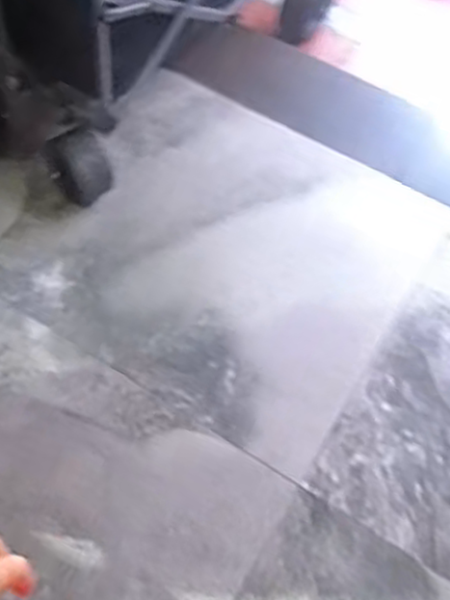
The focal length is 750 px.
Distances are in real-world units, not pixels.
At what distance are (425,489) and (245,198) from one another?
701mm

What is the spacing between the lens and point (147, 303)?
4.983 feet

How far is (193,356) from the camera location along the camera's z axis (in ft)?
4.84

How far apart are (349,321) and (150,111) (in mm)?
649

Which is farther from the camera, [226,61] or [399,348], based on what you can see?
[226,61]

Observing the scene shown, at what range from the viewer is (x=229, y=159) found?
66.49 inches

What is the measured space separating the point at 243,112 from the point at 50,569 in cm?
104.9

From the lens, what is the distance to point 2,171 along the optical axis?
167.0 centimetres

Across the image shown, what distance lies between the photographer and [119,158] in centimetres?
164.4

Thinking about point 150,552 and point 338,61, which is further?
point 338,61

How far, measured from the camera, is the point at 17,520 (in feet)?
4.29

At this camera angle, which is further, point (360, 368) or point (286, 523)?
point (360, 368)

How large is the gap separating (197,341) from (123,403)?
0.627 ft

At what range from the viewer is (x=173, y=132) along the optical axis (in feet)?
5.56

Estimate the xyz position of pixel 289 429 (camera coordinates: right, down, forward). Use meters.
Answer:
(0.117, 0.240, 1.421)

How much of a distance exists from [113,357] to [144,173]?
44.3 cm

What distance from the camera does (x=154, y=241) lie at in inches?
62.92

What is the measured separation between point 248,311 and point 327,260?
0.675 feet

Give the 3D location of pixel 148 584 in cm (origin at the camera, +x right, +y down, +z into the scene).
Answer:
(-13.0, 47.9, 127.4)

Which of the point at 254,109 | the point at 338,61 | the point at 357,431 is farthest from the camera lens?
the point at 338,61

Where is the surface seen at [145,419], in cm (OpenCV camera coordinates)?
(-15.2, 22.4, 140.9)

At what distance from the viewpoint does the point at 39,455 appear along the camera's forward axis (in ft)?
4.51

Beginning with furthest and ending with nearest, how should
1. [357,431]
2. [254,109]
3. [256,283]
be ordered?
[254,109] → [256,283] → [357,431]
